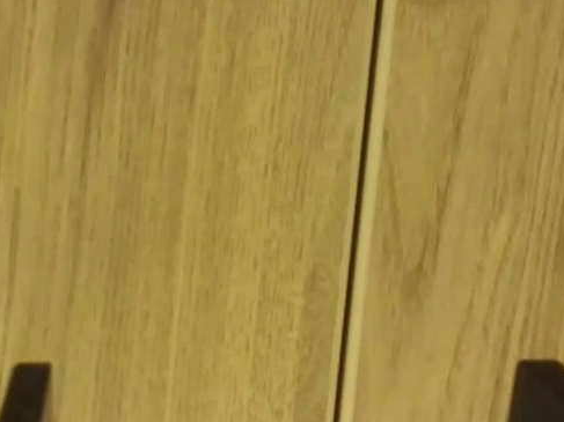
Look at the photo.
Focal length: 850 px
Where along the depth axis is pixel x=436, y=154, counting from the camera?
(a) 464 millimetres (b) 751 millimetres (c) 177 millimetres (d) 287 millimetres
d
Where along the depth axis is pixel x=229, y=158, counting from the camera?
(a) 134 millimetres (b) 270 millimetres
b
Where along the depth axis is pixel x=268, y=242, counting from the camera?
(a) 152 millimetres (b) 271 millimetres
b
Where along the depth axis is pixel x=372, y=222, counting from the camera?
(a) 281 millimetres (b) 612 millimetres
a
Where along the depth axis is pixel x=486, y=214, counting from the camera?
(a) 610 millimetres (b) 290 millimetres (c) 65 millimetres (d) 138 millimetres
b
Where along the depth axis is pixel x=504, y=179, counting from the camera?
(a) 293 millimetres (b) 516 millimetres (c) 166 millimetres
a
